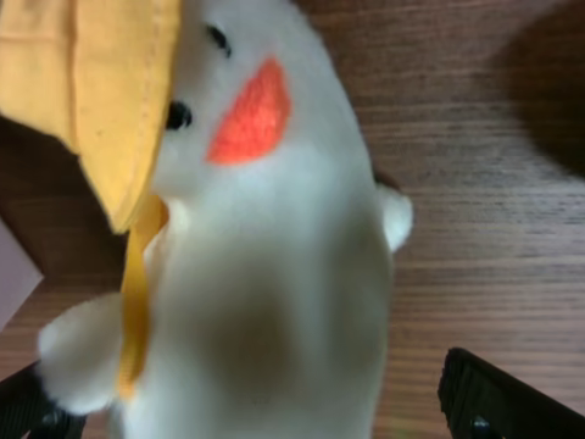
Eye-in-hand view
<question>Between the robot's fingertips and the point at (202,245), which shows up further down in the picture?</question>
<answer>The robot's fingertips.</answer>
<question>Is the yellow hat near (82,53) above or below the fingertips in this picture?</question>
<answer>Above.</answer>
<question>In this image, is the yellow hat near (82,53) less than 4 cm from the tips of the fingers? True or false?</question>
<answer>False.</answer>
